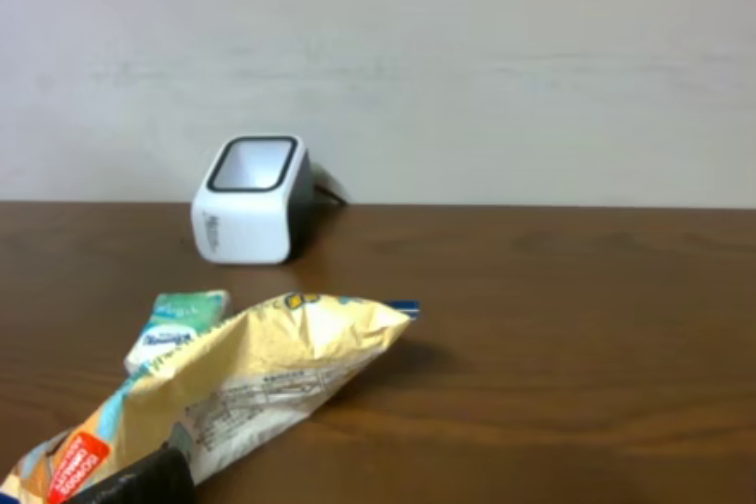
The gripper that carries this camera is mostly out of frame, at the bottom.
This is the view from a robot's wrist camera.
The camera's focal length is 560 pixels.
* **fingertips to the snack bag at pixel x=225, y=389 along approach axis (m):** 0.16
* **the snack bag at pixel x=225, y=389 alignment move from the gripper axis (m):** left: 0.12, down: 0.09
